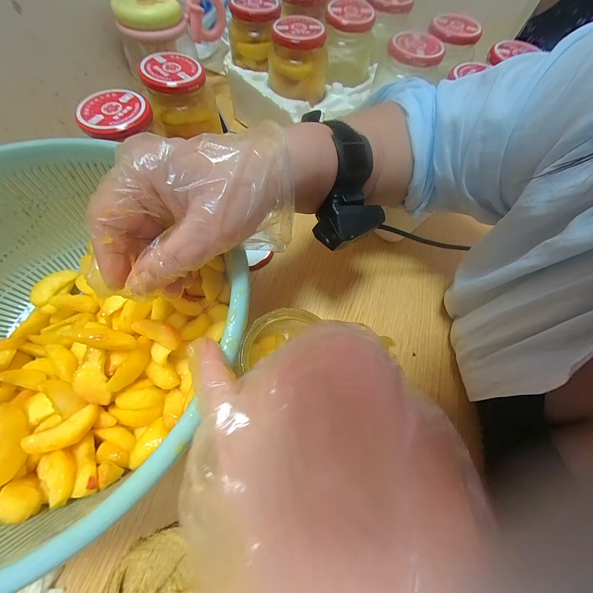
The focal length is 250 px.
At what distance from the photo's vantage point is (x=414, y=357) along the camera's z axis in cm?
28.9

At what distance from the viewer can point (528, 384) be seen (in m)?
0.182

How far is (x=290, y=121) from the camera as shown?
351mm

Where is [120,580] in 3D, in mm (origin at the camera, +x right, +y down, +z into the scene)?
(-125, 201, 177)

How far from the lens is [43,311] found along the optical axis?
0.855ft

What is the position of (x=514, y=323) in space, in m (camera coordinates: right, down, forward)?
(0.173, 0.022, 0.199)

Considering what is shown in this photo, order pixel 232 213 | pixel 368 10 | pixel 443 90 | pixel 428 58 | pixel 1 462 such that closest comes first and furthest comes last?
pixel 232 213 < pixel 1 462 < pixel 443 90 < pixel 428 58 < pixel 368 10

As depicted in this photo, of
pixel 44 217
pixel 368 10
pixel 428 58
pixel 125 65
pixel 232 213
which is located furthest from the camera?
pixel 125 65

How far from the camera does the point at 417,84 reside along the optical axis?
0.238 metres

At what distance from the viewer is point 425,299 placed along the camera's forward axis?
1.055 ft

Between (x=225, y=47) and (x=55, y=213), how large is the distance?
44.7cm

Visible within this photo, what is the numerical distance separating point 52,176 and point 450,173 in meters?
0.379

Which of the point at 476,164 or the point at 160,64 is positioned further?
the point at 160,64

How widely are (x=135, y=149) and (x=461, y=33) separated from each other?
471 millimetres

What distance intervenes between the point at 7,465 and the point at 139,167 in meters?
0.226

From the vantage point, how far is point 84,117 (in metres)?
0.249

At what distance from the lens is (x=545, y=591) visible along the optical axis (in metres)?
0.133

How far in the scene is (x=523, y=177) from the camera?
18.9 cm

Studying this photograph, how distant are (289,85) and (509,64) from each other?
10.21 inches

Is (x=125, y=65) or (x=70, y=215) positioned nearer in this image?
(x=70, y=215)

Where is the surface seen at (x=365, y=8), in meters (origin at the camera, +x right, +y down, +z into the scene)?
(0.093, -0.391, 0.340)

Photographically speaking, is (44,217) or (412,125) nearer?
(412,125)

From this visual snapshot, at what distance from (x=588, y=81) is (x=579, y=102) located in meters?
0.011
